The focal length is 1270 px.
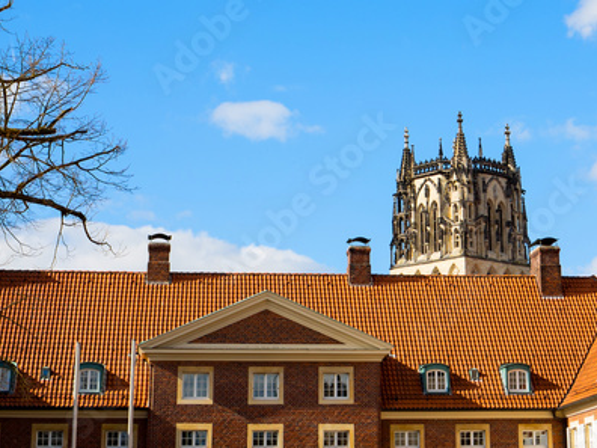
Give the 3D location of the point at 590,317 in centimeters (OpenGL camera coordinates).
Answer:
(910, -292, -3914)

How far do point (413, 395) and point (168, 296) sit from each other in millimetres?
8465

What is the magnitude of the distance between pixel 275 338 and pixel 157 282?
6.77m

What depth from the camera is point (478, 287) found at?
40.8m

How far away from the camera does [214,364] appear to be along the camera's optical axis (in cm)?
3417

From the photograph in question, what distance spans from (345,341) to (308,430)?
2.56 m

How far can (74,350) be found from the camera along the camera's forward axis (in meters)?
36.4

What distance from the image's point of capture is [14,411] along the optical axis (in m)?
34.5

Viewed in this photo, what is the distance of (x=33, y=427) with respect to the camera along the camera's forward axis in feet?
113

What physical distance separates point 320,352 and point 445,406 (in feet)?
13.0

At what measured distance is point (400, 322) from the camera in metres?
38.6

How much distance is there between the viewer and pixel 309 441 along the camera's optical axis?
33950 millimetres

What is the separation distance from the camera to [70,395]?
114ft

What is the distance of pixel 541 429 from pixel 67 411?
1305 centimetres

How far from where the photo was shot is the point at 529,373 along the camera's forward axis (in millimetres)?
36162

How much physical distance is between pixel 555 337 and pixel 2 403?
16064mm

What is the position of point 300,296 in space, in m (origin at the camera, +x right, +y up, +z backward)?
(0.08, -2.26, -39.80)

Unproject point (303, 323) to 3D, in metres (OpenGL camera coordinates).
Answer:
(0.15, -2.68, -34.37)
